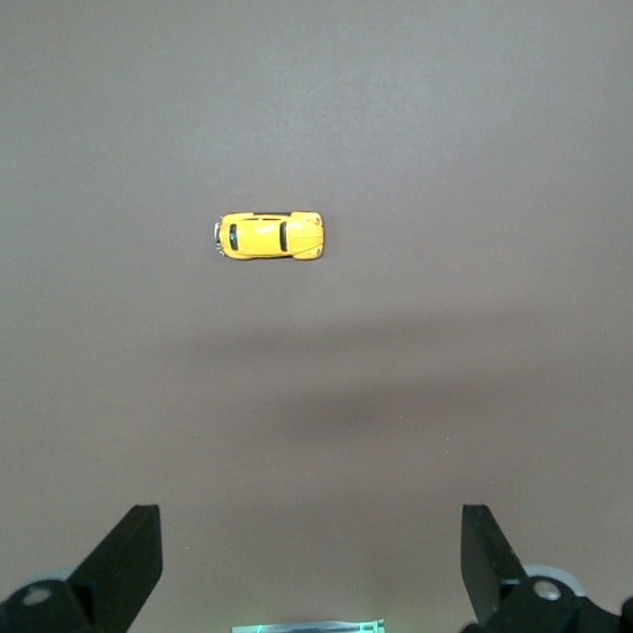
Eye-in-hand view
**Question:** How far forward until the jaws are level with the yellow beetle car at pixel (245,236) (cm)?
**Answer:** 35 cm

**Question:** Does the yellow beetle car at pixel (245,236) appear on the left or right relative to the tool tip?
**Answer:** left

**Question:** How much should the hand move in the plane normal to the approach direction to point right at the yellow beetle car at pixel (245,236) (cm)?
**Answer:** left 9 cm, up 12 cm

